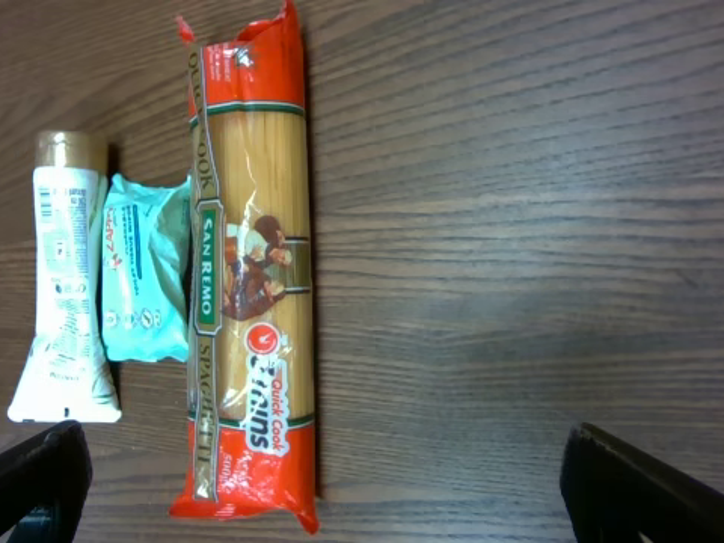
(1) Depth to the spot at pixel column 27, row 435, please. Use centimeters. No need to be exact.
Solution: 39 cm
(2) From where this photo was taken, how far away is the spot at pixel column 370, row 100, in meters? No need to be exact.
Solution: 0.29 m
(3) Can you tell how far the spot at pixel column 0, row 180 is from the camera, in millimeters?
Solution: 401 mm
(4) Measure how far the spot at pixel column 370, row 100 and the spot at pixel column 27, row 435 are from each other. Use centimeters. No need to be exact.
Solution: 39 cm
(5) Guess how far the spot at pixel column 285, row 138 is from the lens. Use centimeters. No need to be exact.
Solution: 28 cm
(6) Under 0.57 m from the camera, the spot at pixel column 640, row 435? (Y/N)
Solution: Y
